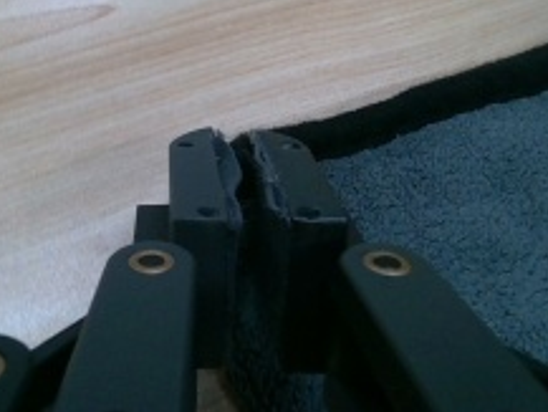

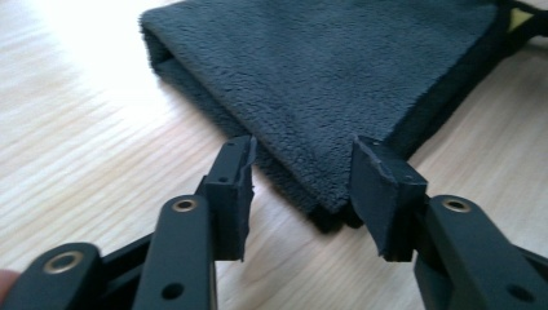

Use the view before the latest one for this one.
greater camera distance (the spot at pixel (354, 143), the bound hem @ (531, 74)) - The bound hem @ (531, 74).
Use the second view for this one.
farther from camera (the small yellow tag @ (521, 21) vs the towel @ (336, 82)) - The small yellow tag.
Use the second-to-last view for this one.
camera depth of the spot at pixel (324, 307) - 8 centimeters.
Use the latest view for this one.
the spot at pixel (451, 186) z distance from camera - 13 centimeters.
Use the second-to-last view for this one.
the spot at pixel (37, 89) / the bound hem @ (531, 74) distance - 13 centimeters.
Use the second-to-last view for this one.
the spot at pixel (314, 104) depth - 14 centimeters.
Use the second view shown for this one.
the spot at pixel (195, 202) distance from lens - 7 centimeters.
